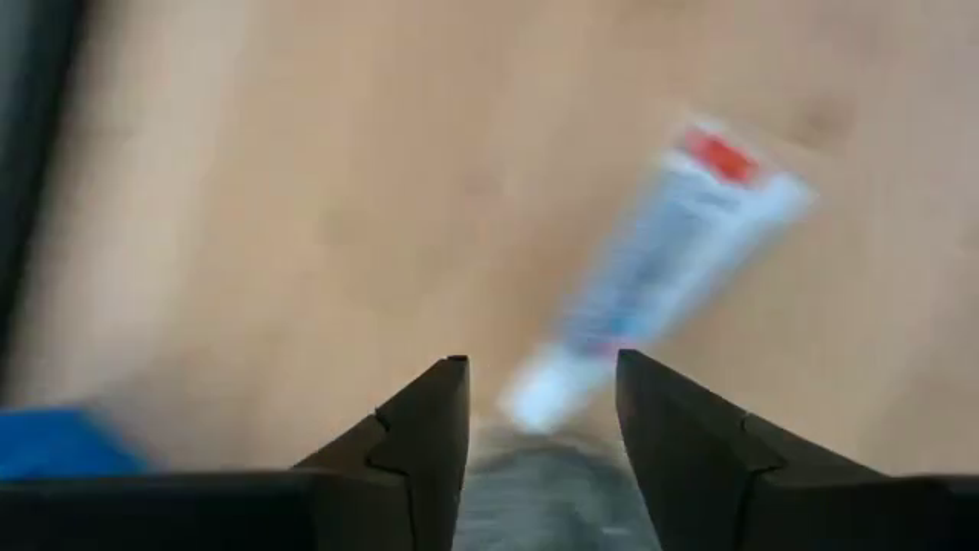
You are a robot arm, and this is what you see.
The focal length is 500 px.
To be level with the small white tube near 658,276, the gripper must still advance 2.0 inches.
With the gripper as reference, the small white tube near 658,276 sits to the right.
